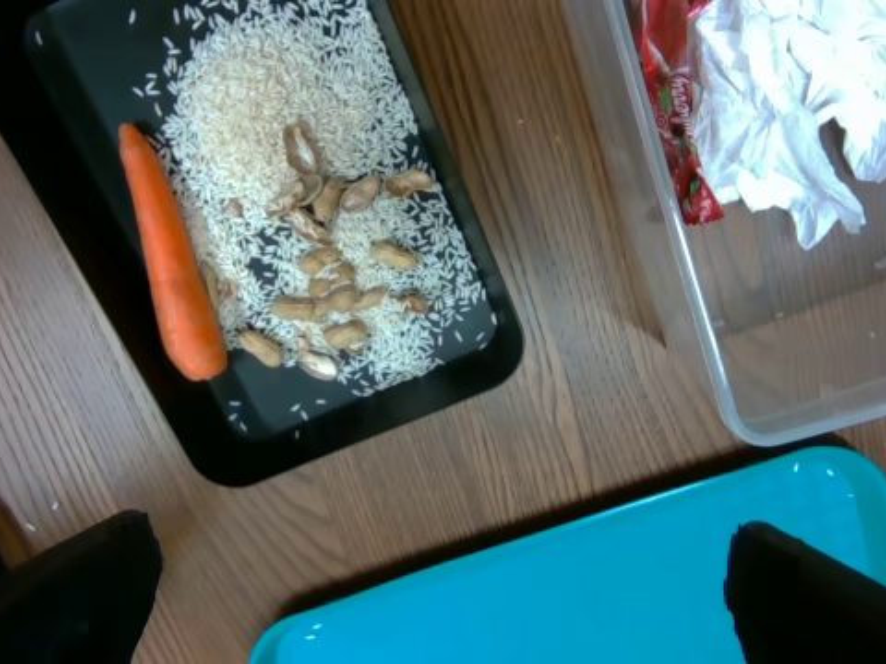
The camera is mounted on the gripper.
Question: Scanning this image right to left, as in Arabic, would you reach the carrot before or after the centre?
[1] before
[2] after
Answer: [2]

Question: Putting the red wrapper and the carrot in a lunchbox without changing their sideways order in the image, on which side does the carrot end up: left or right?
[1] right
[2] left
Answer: [2]

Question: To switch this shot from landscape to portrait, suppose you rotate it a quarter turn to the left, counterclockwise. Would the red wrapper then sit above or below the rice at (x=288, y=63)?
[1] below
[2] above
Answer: [2]

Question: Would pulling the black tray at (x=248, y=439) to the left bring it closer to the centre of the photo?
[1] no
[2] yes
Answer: [1]

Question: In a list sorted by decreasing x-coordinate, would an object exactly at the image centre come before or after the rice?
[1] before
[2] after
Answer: [1]

